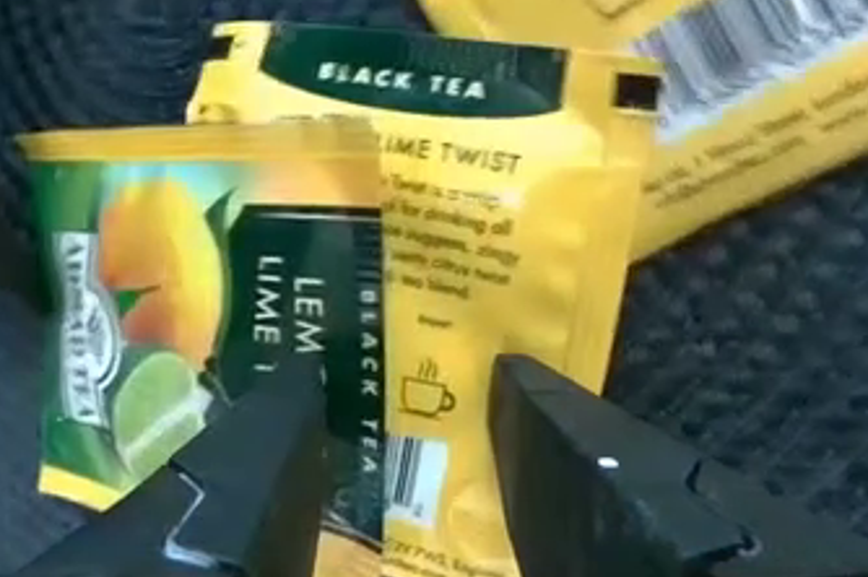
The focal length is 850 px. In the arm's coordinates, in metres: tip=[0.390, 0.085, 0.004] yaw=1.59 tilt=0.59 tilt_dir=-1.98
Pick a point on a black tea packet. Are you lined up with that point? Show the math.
Black tea packet: pixel (453, 237)
Spot straight below the gripper: (435, 398)
Error right in the image ~ 0.001 m
Error up in the image ~ 0.021 m
Image right, in the arm's axes = (cos(yaw), sin(yaw)) = (cos(1.59), sin(1.59)) = (-0.019, 1.000)
Image up, in the arm's axes = (-sin(yaw), cos(yaw)) = (-1.000, -0.019)
Move = error right * image right + error up * image up = 0.001 * (-0.019, 1.000) + 0.021 * (-1.000, -0.019) = (-0.021, 0.001) m
Target = tip + move = (0.390, 0.085) + (-0.021, 0.001) = (0.369, 0.086) m
Length of the move = sqrt((-0.021)**2 + 0.001**2) = 0.021 m
Lined up (within 0.02 m)? 0.021 >= 0.02, so no
